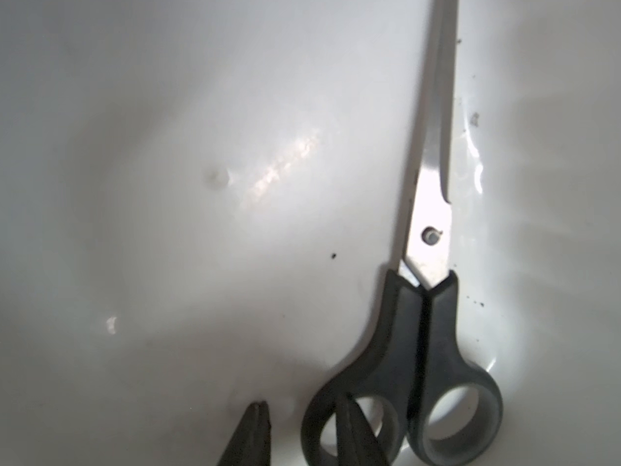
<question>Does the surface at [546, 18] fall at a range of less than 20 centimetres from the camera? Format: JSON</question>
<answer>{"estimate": true}</answer>
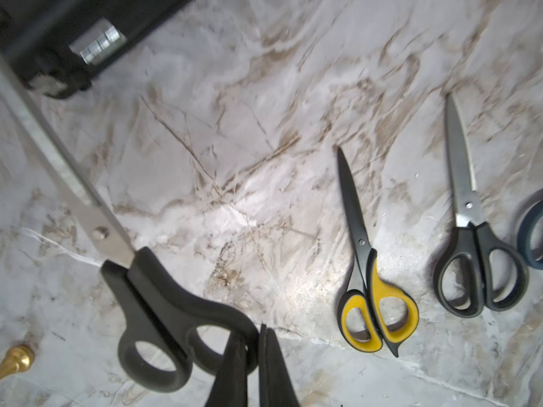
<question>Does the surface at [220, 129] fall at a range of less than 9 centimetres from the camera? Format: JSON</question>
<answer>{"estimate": false}</answer>
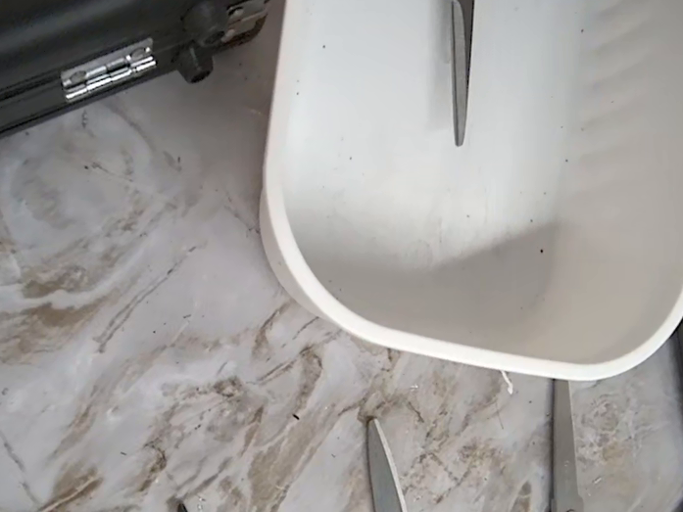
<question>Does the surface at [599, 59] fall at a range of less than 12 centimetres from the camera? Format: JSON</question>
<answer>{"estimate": false}</answer>
